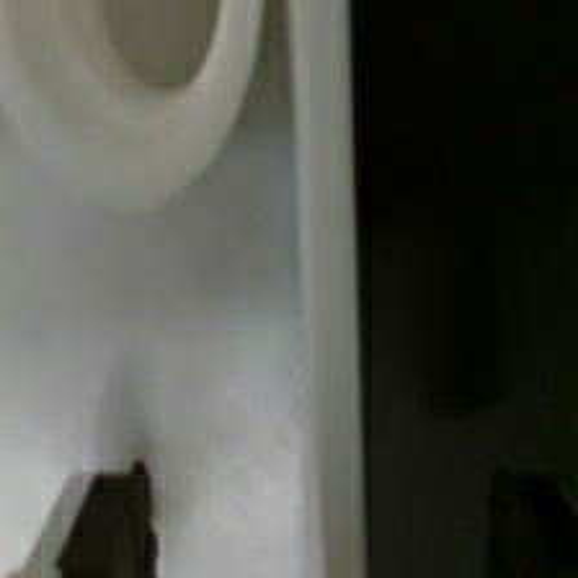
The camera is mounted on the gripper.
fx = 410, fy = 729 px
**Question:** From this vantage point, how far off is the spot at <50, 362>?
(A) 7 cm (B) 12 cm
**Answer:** B

